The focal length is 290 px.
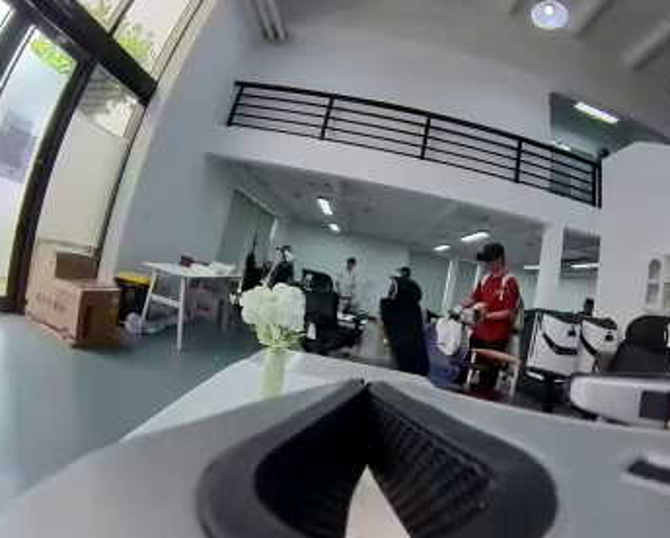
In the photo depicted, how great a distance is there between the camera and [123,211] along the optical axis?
2911mm

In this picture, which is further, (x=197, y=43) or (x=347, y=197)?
(x=347, y=197)

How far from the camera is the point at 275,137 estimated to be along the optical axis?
4019 millimetres

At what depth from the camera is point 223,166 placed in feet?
15.098

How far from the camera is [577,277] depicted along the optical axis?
553.2 centimetres

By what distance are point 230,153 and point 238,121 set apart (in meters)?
0.647

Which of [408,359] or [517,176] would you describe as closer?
[408,359]

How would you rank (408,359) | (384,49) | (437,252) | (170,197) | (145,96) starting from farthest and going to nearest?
(437,252) > (384,49) > (170,197) > (145,96) > (408,359)

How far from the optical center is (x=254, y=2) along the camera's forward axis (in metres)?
3.453

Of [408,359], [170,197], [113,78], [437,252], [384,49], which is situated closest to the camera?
[408,359]

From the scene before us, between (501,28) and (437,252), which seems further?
(437,252)

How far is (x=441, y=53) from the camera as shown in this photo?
3.982 m

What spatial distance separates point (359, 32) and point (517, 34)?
9.725ft

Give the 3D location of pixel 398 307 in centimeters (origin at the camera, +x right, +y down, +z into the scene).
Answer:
(37.8, 23.3, 174.0)

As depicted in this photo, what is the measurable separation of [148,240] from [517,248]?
6694mm

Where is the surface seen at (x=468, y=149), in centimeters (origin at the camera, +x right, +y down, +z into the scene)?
(203.8, -183.7, 399.1)

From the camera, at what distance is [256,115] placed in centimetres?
420.0

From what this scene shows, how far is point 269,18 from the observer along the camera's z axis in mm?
3772

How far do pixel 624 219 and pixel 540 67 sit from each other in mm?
3094

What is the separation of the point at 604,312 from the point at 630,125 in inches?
191.28

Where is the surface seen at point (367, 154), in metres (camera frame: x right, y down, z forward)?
(0.436, -1.604, 3.908)

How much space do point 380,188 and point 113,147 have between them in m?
3.365

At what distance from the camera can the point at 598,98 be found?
3.674 meters
